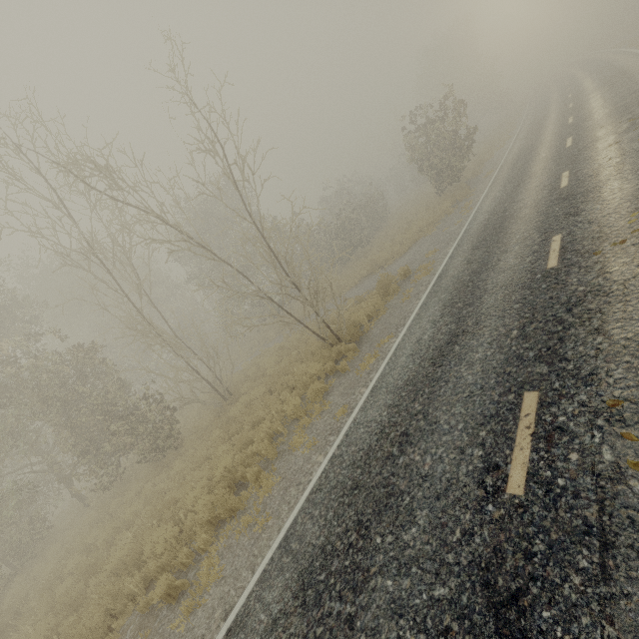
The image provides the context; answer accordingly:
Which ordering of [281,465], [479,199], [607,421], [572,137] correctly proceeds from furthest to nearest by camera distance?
1. [479,199]
2. [572,137]
3. [281,465]
4. [607,421]

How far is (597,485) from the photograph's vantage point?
301 cm

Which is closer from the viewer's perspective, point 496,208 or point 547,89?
point 496,208

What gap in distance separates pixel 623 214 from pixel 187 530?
38.9 ft

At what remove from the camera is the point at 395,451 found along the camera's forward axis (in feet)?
16.9

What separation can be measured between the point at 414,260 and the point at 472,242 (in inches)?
157

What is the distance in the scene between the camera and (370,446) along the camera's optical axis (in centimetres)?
568

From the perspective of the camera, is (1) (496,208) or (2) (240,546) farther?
(1) (496,208)

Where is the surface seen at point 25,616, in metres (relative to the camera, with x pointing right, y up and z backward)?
(-9.81, -9.91, -10.66)

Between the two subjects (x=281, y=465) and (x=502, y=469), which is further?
(x=281, y=465)

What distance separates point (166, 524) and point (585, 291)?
1113 cm

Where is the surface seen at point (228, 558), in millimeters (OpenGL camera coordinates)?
(-1742, -4561, -6094)

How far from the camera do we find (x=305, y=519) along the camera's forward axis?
5.32m

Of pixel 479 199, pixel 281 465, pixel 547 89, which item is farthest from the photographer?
pixel 547 89

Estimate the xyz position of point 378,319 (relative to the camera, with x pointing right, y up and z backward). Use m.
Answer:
(2.15, 0.02, -11.54)

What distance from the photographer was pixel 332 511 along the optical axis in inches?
197

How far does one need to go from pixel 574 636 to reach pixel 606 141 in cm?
1367

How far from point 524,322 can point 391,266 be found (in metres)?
12.6

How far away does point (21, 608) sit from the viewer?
1059 centimetres

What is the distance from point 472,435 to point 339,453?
2.67 meters

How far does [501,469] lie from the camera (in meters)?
3.72

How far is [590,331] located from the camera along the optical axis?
452 centimetres
